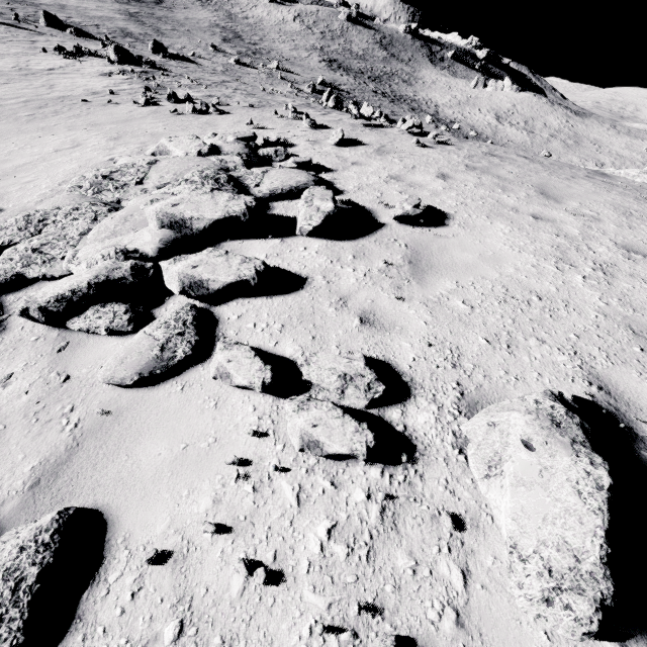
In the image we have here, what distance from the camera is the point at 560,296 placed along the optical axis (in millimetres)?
3674

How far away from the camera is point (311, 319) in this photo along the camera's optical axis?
3.39m

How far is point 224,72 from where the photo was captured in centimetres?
3572

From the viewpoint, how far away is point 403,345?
305 cm

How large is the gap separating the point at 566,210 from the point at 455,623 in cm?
644

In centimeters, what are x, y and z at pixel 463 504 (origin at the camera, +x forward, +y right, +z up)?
(204, 89, -115)

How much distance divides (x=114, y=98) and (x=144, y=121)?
5568 mm

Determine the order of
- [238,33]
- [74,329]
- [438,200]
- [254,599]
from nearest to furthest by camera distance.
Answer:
[254,599]
[74,329]
[438,200]
[238,33]

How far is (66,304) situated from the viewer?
3467mm

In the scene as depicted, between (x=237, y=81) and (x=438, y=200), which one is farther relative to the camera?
(x=237, y=81)

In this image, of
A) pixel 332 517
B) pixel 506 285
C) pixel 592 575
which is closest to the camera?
pixel 592 575

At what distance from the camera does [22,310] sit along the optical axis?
3391 mm

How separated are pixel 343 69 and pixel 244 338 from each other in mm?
78697

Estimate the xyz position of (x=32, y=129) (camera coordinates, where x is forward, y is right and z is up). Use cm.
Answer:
(1030, -926, 617)

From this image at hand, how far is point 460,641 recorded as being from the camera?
5.28 feet

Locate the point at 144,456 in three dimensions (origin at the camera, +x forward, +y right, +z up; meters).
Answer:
(2.43, -1.35, -1.00)

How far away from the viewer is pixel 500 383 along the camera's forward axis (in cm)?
270

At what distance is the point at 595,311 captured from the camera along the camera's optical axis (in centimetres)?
346

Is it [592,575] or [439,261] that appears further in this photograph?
[439,261]

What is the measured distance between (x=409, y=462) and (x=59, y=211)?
6.30 m

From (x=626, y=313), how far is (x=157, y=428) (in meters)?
4.73

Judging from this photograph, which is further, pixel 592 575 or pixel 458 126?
pixel 458 126

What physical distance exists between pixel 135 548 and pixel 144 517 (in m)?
0.17
